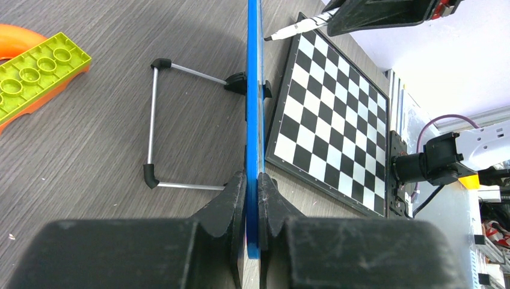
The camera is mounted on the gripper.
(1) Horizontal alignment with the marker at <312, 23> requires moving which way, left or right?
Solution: right
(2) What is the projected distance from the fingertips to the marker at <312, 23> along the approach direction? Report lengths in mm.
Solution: 140 mm
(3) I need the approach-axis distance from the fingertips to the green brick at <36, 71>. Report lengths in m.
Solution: 0.103 m
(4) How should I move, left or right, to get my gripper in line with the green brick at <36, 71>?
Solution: left
